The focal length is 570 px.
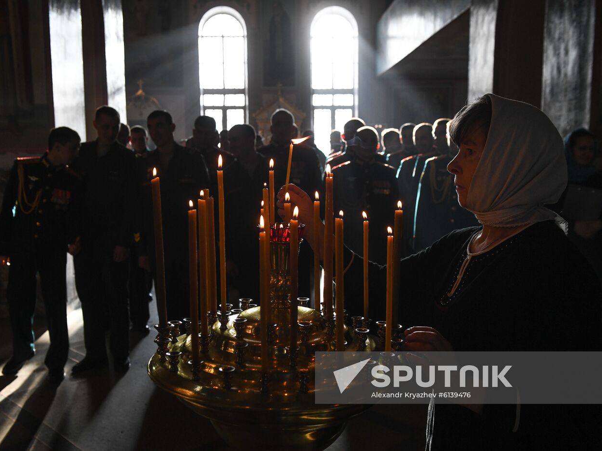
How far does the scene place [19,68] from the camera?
5.22 meters

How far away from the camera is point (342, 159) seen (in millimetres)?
5199

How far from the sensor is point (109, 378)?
3816 mm

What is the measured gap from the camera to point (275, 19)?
17.3m

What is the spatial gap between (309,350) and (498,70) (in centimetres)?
478

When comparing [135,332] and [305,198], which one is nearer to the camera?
[305,198]

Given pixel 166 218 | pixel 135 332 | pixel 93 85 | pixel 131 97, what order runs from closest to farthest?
pixel 166 218
pixel 135 332
pixel 93 85
pixel 131 97

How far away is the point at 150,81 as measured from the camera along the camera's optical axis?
16.9 meters

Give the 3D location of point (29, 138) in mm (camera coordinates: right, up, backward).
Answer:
(-2522, 810, -5280)

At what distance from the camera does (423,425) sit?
3.11 m

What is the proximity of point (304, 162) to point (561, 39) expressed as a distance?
96.7 inches

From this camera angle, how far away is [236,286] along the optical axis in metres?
4.98

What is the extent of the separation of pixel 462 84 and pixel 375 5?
3548 mm

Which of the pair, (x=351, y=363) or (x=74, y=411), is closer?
(x=351, y=363)

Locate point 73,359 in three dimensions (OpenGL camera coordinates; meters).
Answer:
(-1.69, -1.00, -4.22)

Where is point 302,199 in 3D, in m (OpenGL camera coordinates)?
(0.00, 0.07, -1.62)

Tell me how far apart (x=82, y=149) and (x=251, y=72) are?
14019 millimetres

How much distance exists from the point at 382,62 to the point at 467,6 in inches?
394

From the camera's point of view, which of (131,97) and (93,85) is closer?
(93,85)

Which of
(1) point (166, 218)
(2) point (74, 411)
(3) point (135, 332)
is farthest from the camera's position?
(3) point (135, 332)

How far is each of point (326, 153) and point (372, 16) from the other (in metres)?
4.36

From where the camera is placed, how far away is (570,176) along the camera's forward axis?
436 cm

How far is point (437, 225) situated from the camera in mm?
5265
